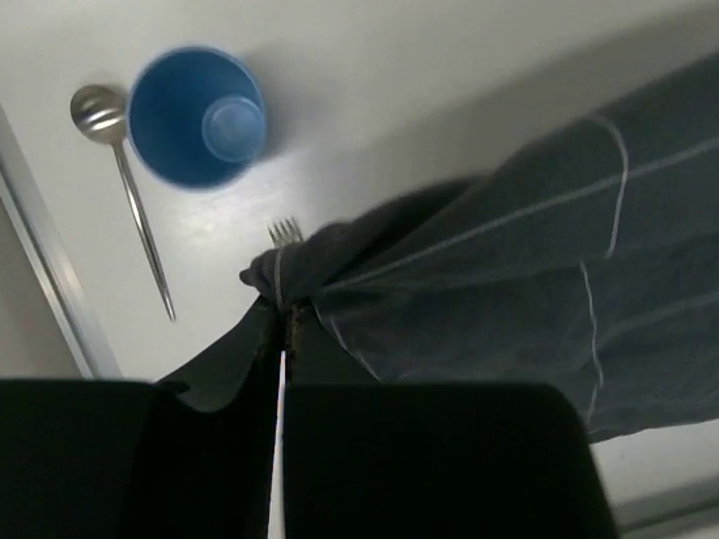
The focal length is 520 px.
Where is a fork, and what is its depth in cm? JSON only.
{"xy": [284, 230], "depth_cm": 45.0}
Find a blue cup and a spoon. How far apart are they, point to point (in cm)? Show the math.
Blue cup: pixel (196, 106), depth ≈ 39.4 cm
Spoon: pixel (98, 107), depth ≈ 42.8 cm
Gap across the image ≈ 9.0 cm
Depth gap = 42.8 - 39.4 = 3.4 cm
Total distance = sqrt(gap across the image^2 + depth gap^2) = sqrt(9.0^2 + 3.4^2) = 9.6 cm
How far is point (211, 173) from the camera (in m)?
0.362
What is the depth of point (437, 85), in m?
0.424
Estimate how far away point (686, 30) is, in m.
0.405
